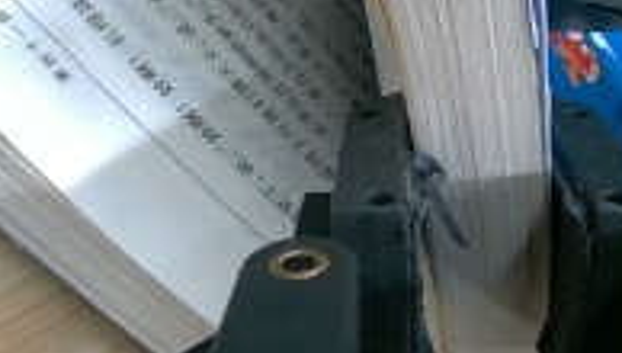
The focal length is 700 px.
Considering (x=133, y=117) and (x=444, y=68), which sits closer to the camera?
(x=444, y=68)

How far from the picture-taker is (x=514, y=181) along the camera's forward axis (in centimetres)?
9.9

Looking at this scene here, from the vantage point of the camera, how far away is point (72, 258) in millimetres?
137

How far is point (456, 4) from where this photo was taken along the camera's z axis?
94 mm

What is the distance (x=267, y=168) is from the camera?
0.164 metres

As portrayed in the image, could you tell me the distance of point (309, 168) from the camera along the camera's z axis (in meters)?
0.171

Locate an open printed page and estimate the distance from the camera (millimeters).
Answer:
(65,1), 147 millimeters

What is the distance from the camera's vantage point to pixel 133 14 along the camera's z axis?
0.505ft

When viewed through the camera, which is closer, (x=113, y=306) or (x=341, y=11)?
(x=113, y=306)

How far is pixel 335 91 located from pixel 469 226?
0.085m

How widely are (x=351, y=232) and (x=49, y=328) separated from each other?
7.3cm

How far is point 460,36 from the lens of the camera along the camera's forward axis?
0.311ft

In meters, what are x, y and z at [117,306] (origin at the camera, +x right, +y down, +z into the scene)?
(-0.036, 0.025, 0.140)

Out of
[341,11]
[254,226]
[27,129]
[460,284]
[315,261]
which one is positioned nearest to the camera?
[315,261]

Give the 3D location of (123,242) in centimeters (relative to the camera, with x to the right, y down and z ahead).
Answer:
(-3.5, 1.3, 14.0)

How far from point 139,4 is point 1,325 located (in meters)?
0.070

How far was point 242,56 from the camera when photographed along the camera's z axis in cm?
16.7
